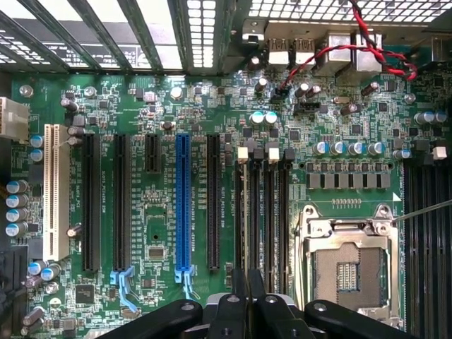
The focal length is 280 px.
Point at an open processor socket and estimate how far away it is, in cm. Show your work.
Location: (351, 264)
Endpoints: (296, 266), (397, 265)
Apparent size = √((397 - 296)² + (266 - 265)²) = 101 px
Real size ≈ 7.5 cm
Distance from the camera = focal length × real size / apparent size = 280 × 7.5 / 101 = 20.8 cm
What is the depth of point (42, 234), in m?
0.184
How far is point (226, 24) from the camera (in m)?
0.133
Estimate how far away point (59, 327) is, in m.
0.184
